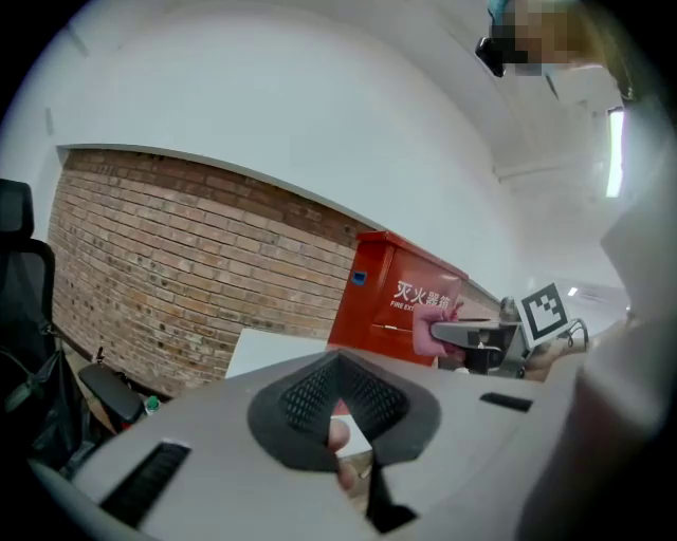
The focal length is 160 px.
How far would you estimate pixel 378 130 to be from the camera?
69.3 cm

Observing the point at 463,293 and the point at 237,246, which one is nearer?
the point at 237,246

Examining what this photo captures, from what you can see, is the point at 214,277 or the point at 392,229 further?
the point at 392,229

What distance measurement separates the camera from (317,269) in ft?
2.695

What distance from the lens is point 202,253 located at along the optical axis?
24.16 inches

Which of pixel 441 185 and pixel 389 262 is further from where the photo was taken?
pixel 441 185

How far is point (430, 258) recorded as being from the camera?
0.388 m

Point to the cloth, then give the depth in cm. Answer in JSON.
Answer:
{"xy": [423, 340], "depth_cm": 21.2}

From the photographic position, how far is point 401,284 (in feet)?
1.241

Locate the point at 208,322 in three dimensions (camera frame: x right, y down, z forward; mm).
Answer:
(-640, 256, 651)

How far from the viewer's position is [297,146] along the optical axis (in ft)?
1.900

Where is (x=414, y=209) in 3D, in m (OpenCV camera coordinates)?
(0.439, -0.355, 0.830)

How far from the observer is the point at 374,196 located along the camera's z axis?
733mm

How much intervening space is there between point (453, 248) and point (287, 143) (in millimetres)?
1208

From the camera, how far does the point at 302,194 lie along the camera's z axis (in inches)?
26.70

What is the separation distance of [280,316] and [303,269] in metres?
0.267

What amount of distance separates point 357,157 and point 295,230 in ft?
1.539

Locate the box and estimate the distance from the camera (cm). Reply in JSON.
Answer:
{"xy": [397, 301], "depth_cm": 38.0}

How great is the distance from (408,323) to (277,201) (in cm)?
74.8
